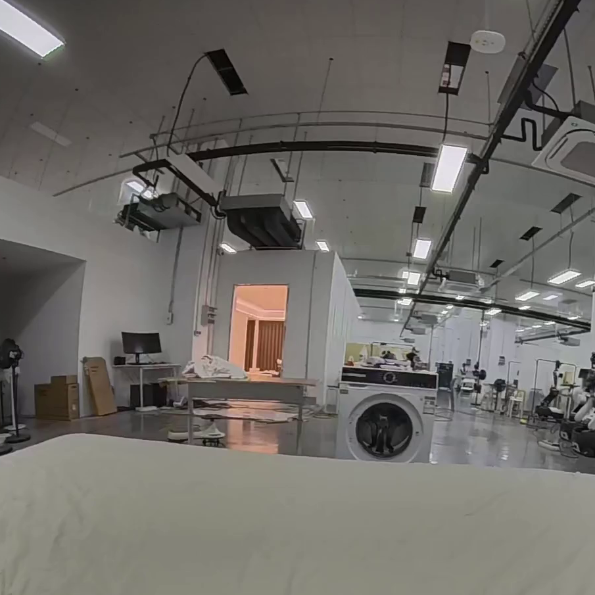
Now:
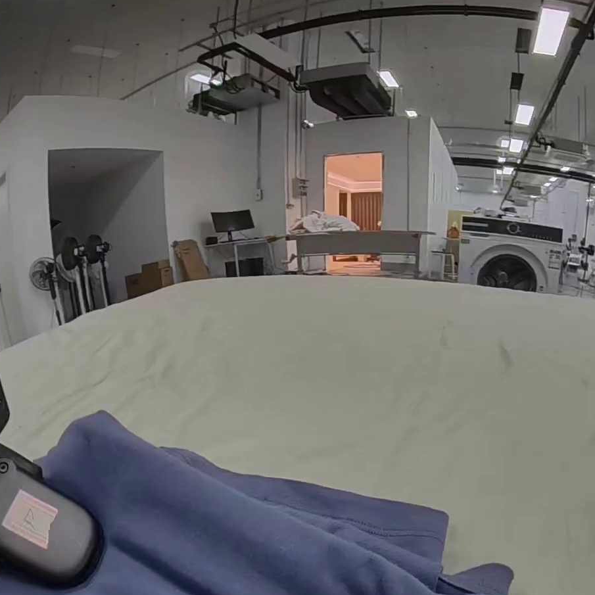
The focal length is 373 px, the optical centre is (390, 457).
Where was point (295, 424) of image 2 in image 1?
out of view
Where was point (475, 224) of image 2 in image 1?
[354, 375]
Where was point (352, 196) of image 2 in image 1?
[259, 324]
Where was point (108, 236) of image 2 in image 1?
[24, 341]
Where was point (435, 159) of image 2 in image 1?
[337, 292]
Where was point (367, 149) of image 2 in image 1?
[274, 281]
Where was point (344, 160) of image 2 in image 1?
[253, 290]
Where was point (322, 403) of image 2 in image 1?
out of view
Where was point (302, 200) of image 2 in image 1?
[210, 328]
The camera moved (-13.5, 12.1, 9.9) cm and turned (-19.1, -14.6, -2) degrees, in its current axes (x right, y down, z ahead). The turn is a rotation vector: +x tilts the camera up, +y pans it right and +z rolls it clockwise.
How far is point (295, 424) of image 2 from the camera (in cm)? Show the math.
In image 1: out of view, so can't triangulate
Depth by eye ≈ 25.6 cm
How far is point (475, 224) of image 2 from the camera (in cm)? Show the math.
In image 1: (354, 375)
Lens distortion: too large to triangulate
Depth by eye ≈ 179.4 cm
